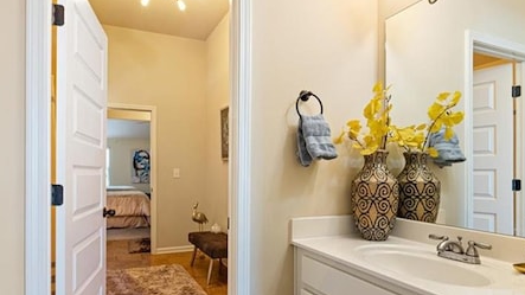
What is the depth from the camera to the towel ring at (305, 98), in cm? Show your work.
Edges: (295, 105), (323, 105)
Actual size parallel to the image plane ≈ 14.5 cm
Size in pixels = 323 − 295 = 28 px
Focal length ≈ 300 px
Distance = focal length × actual size / size in pixels = 300 × 14.5 / 28 = 155.4 cm
